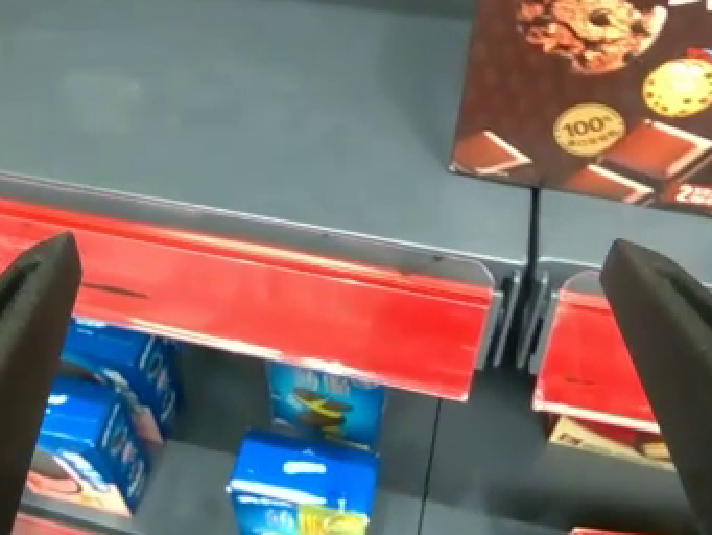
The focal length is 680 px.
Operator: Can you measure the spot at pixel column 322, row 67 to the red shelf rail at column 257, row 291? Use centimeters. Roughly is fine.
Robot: 11 centimeters
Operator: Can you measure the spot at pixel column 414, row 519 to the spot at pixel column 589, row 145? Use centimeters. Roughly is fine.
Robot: 45 centimeters
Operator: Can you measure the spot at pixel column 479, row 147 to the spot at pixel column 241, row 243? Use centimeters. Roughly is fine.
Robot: 8 centimeters
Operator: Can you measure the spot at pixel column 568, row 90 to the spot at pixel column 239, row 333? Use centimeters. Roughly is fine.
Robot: 13 centimeters
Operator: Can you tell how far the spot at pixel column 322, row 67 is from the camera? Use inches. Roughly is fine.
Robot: 11 inches
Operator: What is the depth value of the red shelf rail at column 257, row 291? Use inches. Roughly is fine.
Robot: 9 inches
